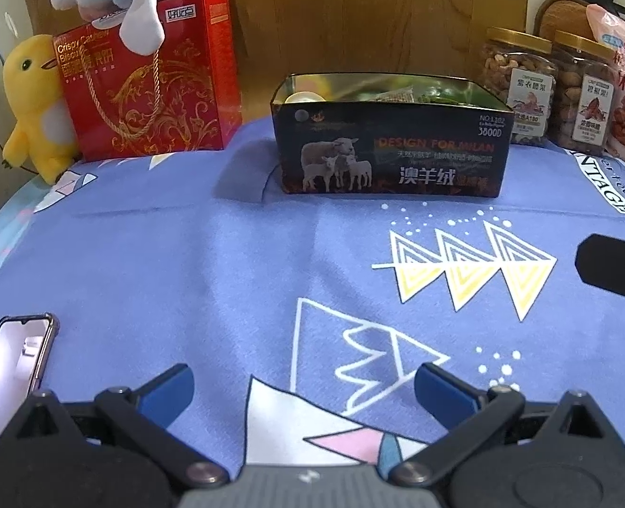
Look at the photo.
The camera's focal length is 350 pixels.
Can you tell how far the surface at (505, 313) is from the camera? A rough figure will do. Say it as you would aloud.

Twenty centimetres.

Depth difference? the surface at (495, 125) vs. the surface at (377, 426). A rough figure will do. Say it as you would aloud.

Nine centimetres.

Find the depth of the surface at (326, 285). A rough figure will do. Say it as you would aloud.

Twenty-three centimetres.

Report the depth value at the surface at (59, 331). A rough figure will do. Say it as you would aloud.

Twenty-one centimetres.

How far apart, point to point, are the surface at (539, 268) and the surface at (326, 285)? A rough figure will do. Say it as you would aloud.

Sixteen centimetres.

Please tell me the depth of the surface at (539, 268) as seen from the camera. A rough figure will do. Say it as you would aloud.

Twenty-three centimetres.

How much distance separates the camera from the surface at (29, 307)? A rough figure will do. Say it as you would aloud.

Twenty-three centimetres.

